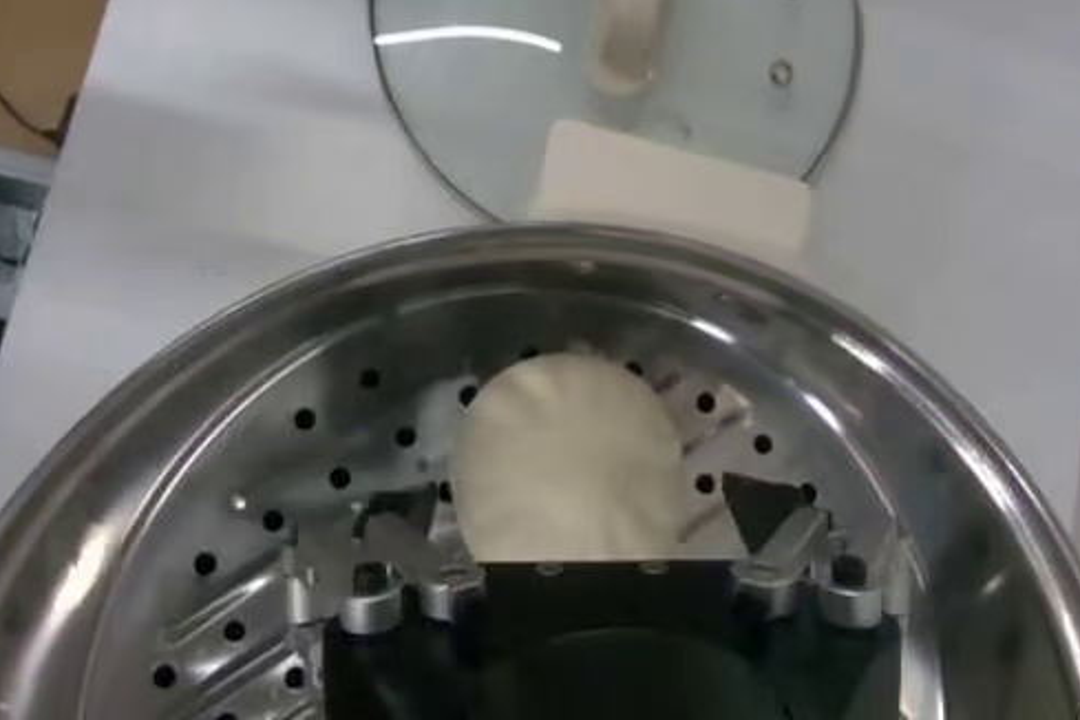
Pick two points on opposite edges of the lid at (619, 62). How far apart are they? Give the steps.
Physical span ≈ 27.2 cm
Endpoints: (378, 62), (858, 62)
Apparent span = 858 − 378 = 480 px
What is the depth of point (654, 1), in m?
0.357
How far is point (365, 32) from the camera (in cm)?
40.4
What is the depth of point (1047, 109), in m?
0.433
